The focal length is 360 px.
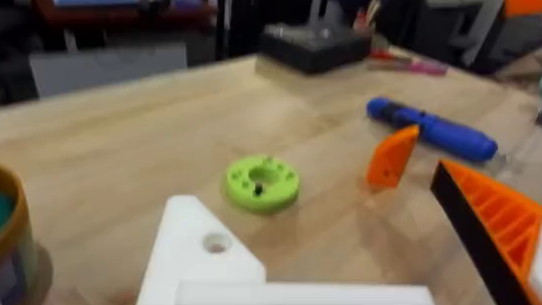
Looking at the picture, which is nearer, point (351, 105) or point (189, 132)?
point (189, 132)

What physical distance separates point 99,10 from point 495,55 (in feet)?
5.532

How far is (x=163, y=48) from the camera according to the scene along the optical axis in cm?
155.8

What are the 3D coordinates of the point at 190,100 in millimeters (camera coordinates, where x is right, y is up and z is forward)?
(-137, 89, 616)

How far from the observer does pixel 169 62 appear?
1.598 metres

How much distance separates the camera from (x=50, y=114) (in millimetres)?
526

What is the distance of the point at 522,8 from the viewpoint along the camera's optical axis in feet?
1.094

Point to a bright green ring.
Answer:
(261, 183)

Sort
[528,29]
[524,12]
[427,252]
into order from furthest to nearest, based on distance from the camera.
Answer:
[528,29], [427,252], [524,12]

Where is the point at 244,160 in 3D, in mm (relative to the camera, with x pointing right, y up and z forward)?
(-33, -11, 453)

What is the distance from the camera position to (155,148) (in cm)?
48.9

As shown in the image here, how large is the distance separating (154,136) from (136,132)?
0.027 meters

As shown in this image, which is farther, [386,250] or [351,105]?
[351,105]

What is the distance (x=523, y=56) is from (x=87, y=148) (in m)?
1.737

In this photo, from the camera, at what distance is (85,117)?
533 mm

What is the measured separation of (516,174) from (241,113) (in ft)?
1.405

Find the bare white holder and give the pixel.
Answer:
(203, 254)

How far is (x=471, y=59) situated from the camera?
1.729 meters

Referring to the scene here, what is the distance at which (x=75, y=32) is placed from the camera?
1.403 meters

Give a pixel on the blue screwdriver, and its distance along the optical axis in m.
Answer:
(434, 132), 0.564 m
